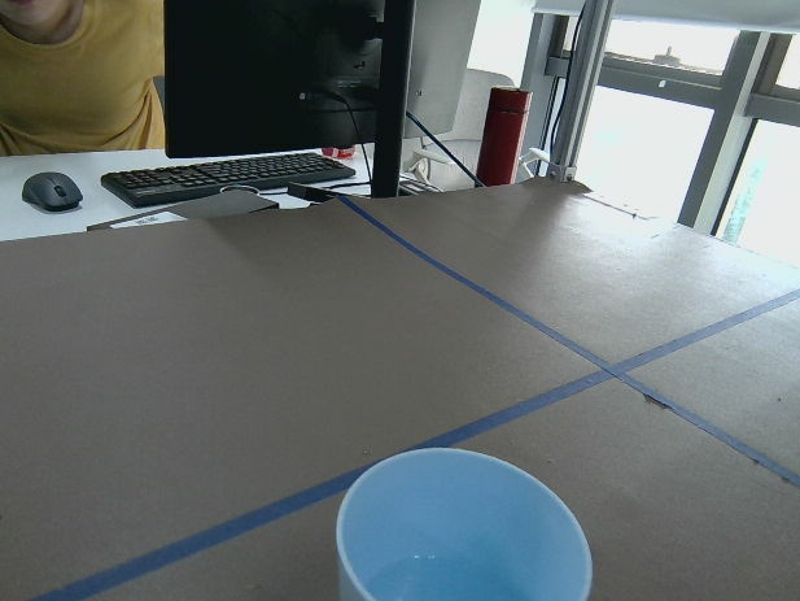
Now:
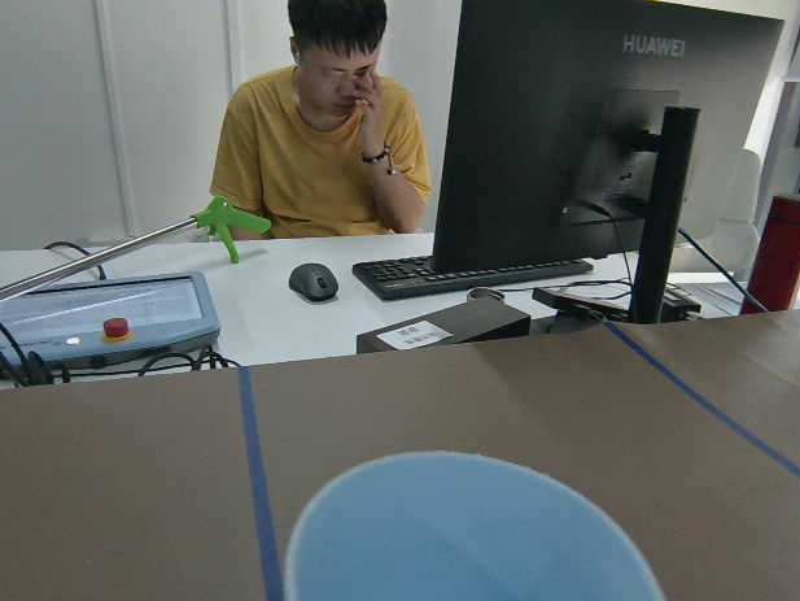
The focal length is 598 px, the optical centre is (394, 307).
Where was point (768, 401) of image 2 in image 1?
[470, 248]
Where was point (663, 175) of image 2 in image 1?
[387, 55]
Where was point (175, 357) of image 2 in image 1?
out of view
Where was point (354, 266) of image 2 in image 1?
[103, 177]
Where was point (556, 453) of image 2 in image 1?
[272, 295]
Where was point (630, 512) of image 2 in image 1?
[330, 329]
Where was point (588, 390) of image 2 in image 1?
[313, 248]
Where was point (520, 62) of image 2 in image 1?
out of view
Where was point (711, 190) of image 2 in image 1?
[442, 85]
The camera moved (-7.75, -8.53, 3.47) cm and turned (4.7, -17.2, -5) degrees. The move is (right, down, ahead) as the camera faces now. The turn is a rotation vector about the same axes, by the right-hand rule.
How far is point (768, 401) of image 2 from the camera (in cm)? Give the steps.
In image 1: (470, 248)
Lens distortion: small
Without the rotation = (470, 248) rotated by (-4.7, 17.2, 5) degrees = (668, 310)
Shift in x = 668 - 768 = -100 px
Pixels from centre = 668 - 394 = 274 px
Depth = (focal length * move right - pixels from centre * move ahead) / shift = (598 * (-7.75) - 274 * 3.47) / (-100) = (-4634.5 - 950.78) / (-100) = -5585.28 / (-100) = 55.9 cm
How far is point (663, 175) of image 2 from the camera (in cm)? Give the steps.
In image 1: (387, 55)
Lens distortion: small
Without the rotation = (387, 55) rotated by (-4.7, 17.2, 5) degrees = (589, 109)
Shift in x = 589 - 663 = -74 px
Pixels from centre = 589 - 394 = 195 px
Depth = (focal length * move right - pixels from centre * move ahead) / shift = (598 * (-7.75) - 195 * 3.47) / (-74) = (-4634.5 - 676.65) / (-74) = -5311.15 / (-74) = 71.8 cm
